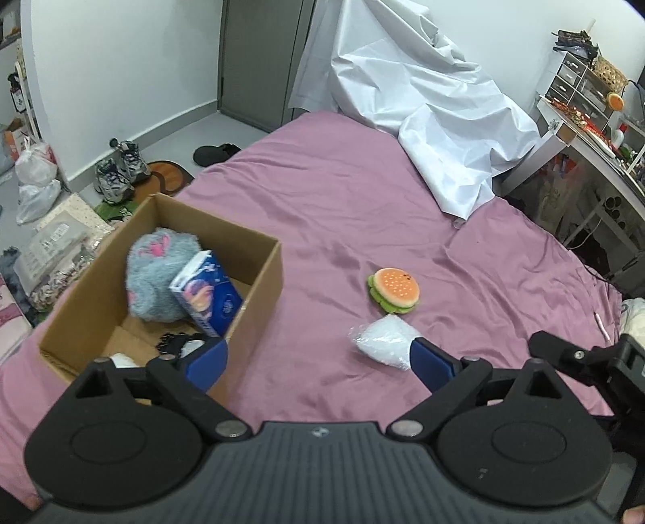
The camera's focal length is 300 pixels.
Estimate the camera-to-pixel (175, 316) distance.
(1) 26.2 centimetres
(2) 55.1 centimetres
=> 1
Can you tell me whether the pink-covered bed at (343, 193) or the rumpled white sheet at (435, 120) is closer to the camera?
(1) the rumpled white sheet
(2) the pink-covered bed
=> 2
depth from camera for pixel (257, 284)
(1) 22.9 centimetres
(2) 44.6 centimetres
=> 1
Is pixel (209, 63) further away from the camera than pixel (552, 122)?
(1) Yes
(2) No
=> 1
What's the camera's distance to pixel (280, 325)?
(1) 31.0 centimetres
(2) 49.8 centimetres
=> 1
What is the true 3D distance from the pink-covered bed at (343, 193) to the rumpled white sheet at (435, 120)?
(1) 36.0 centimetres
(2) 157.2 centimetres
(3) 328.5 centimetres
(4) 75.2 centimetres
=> 1
